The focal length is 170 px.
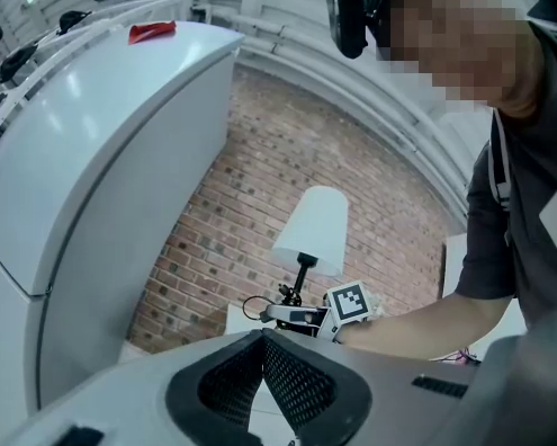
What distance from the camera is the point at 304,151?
110.8cm

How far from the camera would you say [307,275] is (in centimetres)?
86.6

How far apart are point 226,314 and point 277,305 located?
50.3cm

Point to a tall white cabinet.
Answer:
(93,183)

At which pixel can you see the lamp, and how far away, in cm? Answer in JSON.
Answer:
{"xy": [316, 228], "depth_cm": 31.8}

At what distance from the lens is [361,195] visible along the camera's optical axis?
1.160 metres

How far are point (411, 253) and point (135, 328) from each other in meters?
1.865

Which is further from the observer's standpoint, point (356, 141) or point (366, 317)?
point (356, 141)

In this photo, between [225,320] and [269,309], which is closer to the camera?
[269,309]

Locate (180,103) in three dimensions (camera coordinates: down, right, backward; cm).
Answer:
(-30.9, -23.2, -34.6)

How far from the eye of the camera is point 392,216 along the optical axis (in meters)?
1.215

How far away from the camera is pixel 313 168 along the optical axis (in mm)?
1087

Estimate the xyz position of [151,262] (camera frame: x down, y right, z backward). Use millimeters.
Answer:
(151, -511, -560)

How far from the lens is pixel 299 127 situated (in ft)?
3.838

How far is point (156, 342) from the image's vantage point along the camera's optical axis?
0.539 meters

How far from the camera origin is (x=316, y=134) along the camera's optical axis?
1200 mm

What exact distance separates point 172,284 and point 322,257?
2.276 ft

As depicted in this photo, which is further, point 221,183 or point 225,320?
point 221,183

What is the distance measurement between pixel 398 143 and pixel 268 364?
2106 millimetres
